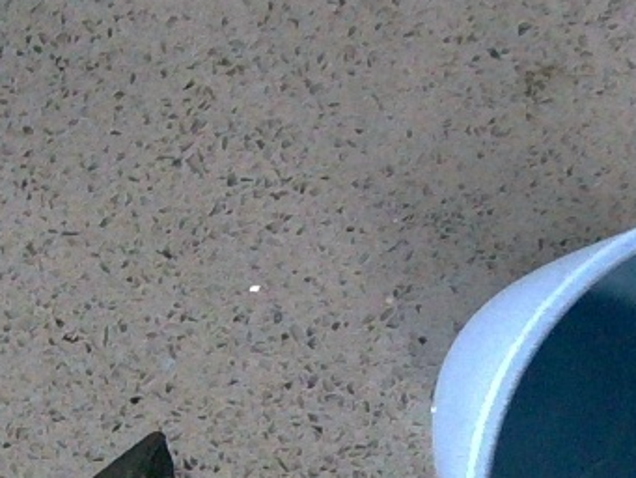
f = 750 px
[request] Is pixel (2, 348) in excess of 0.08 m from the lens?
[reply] yes
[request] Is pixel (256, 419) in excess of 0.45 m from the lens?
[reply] no
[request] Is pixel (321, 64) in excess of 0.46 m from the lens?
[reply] no
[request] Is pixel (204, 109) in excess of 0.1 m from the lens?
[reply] yes
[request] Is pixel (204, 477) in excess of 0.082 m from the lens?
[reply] yes
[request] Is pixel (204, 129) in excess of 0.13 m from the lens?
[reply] yes
